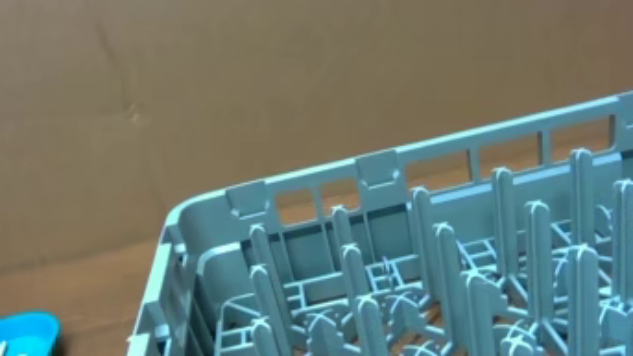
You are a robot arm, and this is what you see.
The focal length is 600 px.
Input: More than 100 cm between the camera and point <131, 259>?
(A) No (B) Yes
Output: A
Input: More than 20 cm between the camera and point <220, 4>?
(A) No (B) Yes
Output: B
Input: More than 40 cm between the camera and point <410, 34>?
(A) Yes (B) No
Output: A
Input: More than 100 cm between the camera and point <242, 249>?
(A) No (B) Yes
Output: A
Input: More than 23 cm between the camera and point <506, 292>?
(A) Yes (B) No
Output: A
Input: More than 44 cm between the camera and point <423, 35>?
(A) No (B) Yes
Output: B
